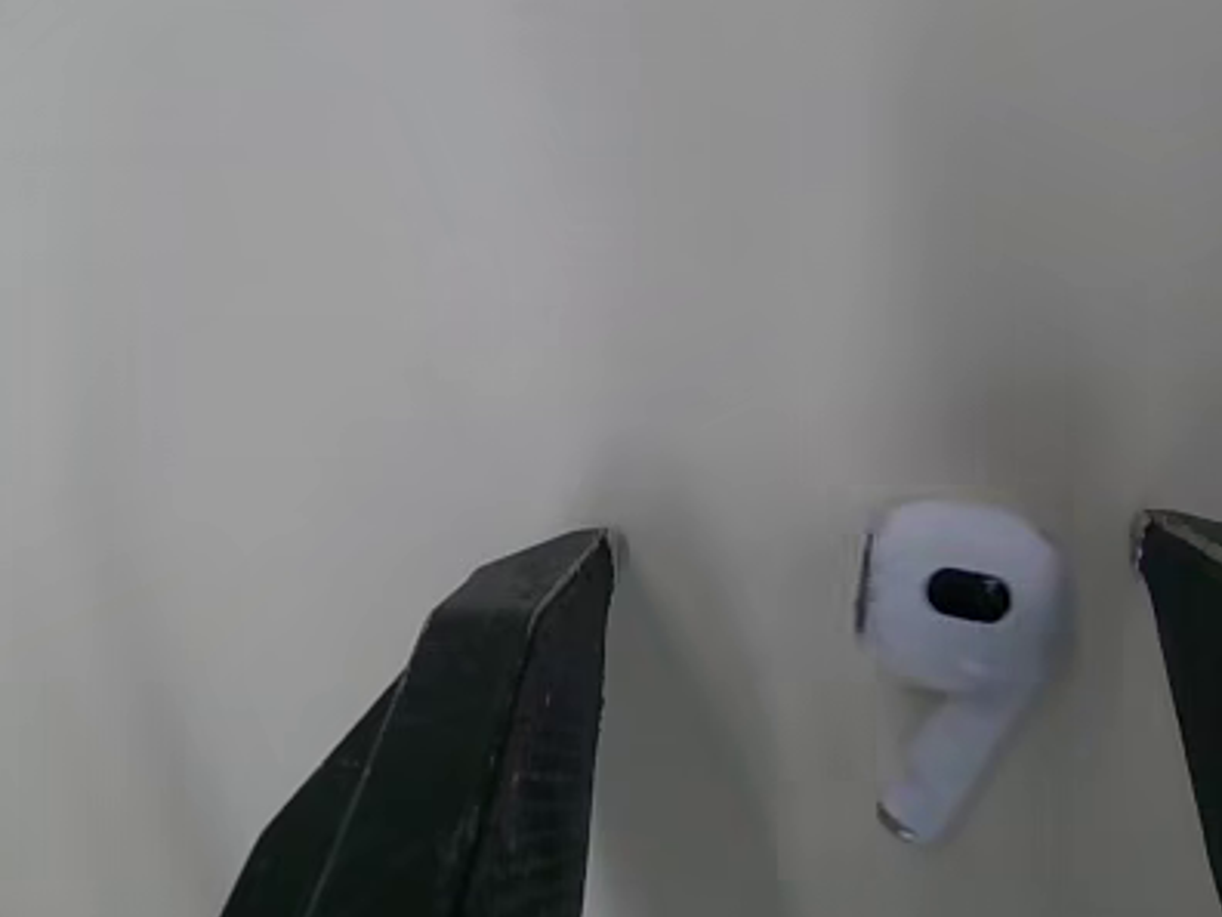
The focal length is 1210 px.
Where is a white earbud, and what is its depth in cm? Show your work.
Position in the image: (958, 582)
Edges: (962, 504), (962, 804)
Apparent size = 804 - 504 = 300 px
Physical size ≈ 2.6 cm
Depth = focal length · physical size / apparent size = 1210 · 2.6 / 300 = 10.5 cm
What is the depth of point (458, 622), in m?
0.077
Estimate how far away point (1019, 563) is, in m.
0.099
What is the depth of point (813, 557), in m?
0.101
